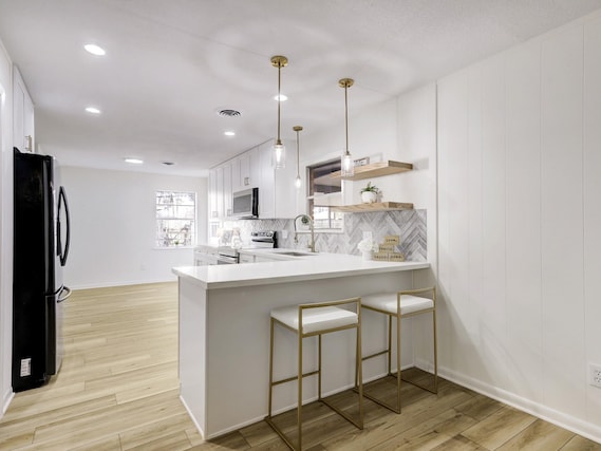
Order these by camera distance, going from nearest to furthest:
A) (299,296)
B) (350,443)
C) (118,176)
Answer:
(350,443) < (299,296) < (118,176)

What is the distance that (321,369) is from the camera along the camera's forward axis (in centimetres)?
239

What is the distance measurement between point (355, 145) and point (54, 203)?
2.69m

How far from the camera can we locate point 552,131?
7.00 feet

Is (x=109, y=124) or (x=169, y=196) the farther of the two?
(x=169, y=196)

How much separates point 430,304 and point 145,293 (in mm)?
5224

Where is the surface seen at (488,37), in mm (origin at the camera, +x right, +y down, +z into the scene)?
(1158, -1159, 2196)

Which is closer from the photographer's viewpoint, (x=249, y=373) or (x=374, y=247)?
(x=249, y=373)

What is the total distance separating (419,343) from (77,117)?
3992mm

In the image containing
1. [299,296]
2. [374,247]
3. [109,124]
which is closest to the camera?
[299,296]

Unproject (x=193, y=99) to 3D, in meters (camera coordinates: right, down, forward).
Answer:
(-0.96, -1.12, 3.13)

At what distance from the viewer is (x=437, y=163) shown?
2.80 metres

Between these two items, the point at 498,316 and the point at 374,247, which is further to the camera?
the point at 374,247

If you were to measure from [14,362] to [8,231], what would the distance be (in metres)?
0.94

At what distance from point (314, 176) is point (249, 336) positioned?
258cm

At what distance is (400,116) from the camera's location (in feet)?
10.2

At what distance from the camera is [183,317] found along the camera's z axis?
229 cm

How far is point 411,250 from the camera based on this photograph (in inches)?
120

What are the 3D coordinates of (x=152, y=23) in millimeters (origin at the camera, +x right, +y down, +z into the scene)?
(-841, -1146, 1983)

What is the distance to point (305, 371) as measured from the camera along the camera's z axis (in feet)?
7.65

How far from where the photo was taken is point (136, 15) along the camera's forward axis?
6.24 ft

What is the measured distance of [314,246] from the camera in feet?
13.8

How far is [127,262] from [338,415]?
6152 millimetres
